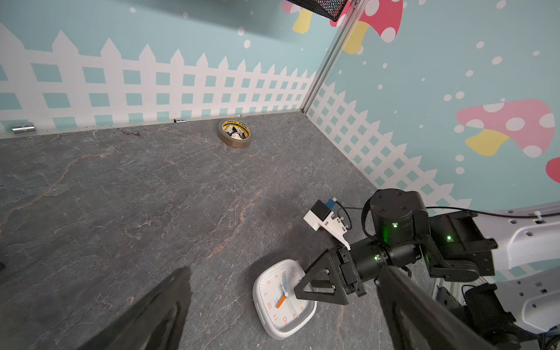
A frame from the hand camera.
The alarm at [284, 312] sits 269 mm from the gripper's fingertips.
